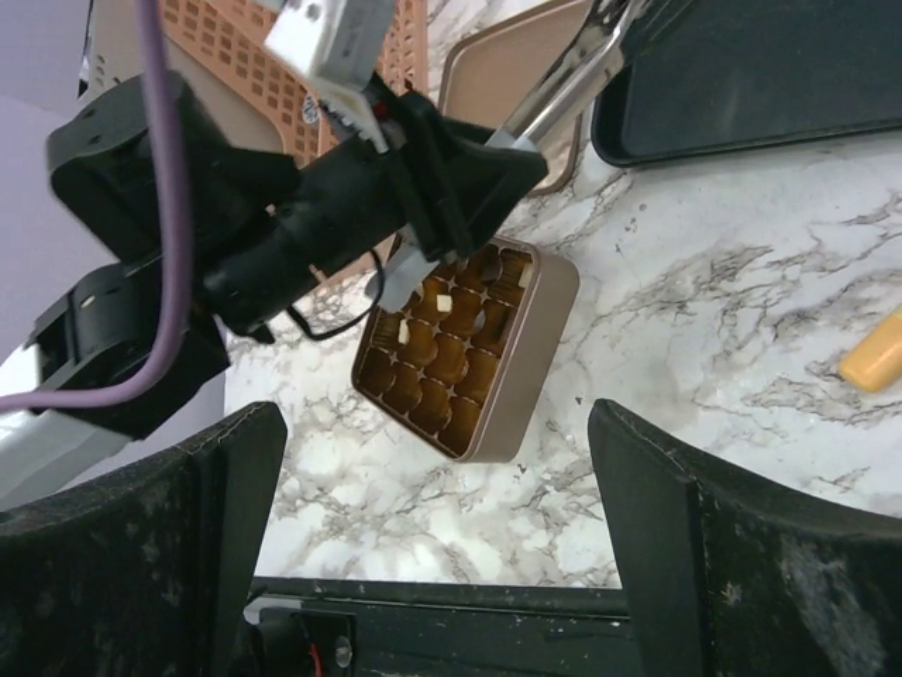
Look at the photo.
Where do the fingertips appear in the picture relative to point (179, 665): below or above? In the picture, the fingertips are above point (179, 665).
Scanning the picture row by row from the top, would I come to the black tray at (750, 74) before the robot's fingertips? Yes.
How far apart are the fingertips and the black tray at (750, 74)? Around 0.374 metres, I'd say.
